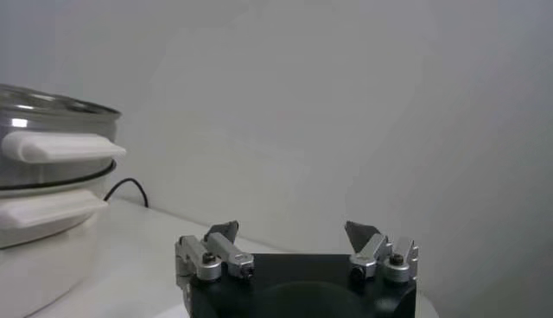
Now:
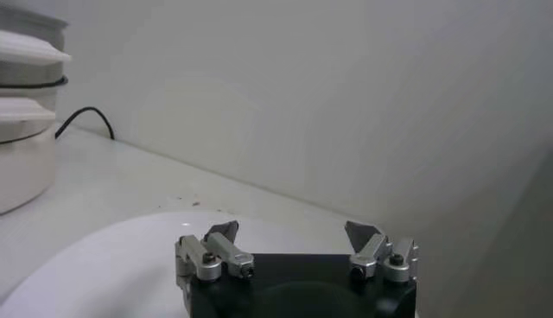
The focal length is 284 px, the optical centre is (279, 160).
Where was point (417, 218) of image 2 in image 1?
[469, 283]
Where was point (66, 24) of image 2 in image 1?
[119, 115]
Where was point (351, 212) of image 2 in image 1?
hidden
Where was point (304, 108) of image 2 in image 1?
[336, 171]
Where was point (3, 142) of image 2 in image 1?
[59, 232]
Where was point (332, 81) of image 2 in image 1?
[363, 144]
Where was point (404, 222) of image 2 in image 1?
[455, 288]
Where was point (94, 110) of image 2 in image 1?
[132, 180]
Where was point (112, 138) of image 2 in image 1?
[146, 206]
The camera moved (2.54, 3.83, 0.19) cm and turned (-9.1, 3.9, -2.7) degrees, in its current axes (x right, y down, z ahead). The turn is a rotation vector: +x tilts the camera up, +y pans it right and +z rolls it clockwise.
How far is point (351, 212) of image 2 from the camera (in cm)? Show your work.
Match in image 1: hidden, so can't triangulate
Estimated depth ≈ 58.1 cm
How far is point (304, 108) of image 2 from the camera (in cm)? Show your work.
Match in image 1: (336, 171)
Lens distortion: small
Corrected for the turn = (336, 171) rotated by (9.1, -3.9, 2.7) degrees = (317, 128)
Parallax in y = 128 - 108 = 20 px
Pixels from centre = 128 - 160 = -32 px
Depth = (focal length × move down - pixels from centre × move ahead) / parallax = (284 × 3.83 - (-32) × 0.19) / 20 = (1087.72 - (-6.08)) / 20 = 1093.8 / 20 = 54.7 cm
